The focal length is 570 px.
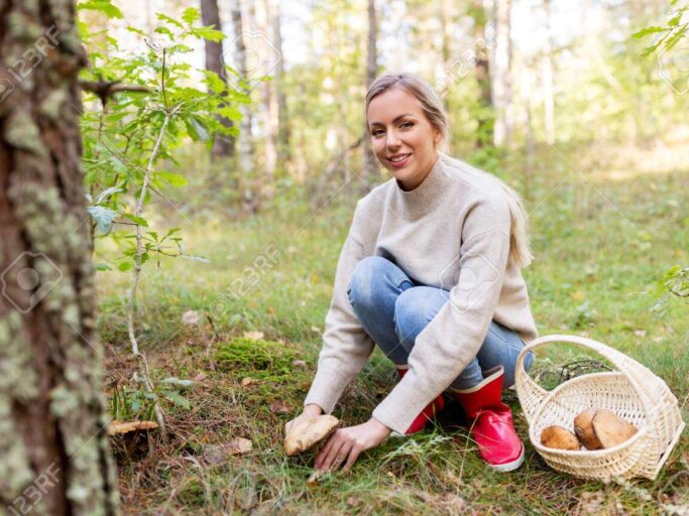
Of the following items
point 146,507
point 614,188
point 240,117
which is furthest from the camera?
point 614,188

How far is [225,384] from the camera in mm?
2247

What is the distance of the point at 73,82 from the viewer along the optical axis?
108cm

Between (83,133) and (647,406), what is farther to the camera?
(83,133)

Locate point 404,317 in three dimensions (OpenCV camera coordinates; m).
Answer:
(0.20, 0.20, 1.90)

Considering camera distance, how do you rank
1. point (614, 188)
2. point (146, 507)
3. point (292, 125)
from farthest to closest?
point (292, 125) > point (614, 188) > point (146, 507)

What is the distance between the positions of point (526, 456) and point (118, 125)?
6.65 ft

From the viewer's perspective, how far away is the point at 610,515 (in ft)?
5.13

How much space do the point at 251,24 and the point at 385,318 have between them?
31.3 feet

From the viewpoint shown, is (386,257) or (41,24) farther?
(386,257)

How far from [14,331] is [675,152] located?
401 inches

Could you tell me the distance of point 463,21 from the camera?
13.3m

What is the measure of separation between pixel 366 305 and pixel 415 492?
636mm

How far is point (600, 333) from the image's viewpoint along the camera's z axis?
308 cm

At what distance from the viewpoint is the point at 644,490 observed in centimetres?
159

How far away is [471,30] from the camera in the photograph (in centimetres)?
928

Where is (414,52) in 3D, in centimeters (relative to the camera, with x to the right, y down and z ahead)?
(243, -714, 1988)

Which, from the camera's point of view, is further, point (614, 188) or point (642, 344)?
point (614, 188)

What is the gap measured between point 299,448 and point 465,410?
0.66 m

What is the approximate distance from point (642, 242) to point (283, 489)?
425 cm

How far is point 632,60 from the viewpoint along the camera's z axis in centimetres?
1105

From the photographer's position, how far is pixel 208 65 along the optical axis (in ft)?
21.4

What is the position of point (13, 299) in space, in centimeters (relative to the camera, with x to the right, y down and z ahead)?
(-56, 7, 98)
